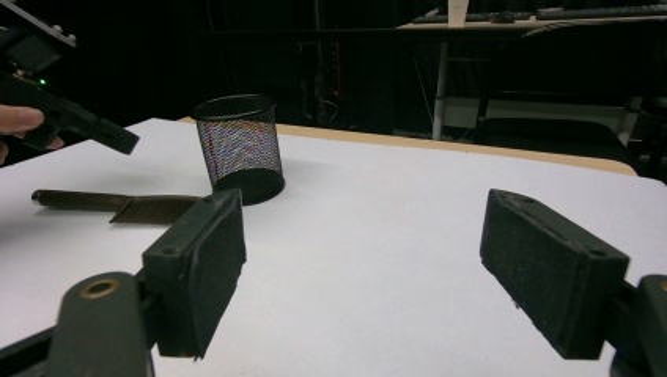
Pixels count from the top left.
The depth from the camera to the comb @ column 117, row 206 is 36.1 cm.
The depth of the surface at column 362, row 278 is 25.7 cm.
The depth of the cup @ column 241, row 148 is 33.4 cm.
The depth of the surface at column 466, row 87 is 184.4 cm.
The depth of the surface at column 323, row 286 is 25.3 cm.
